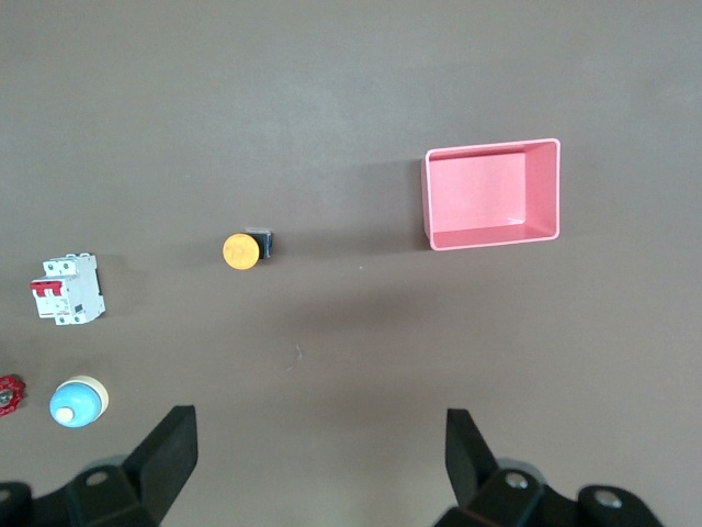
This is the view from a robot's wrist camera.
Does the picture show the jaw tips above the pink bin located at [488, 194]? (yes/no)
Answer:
No.
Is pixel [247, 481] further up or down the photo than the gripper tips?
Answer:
In the photo, pixel [247, 481] appears further down.
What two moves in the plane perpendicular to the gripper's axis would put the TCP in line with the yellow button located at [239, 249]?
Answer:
Shift 10.7 cm to the left and 4.3 cm up.
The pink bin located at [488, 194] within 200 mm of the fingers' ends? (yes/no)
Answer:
No
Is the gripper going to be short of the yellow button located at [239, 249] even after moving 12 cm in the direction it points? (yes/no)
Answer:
Yes
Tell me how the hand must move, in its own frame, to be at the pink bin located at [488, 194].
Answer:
In the end effector's own frame, reaching the pink bin located at [488, 194] takes a move of 18.2 cm to the right, 10.4 cm up and 37.5 cm forward.
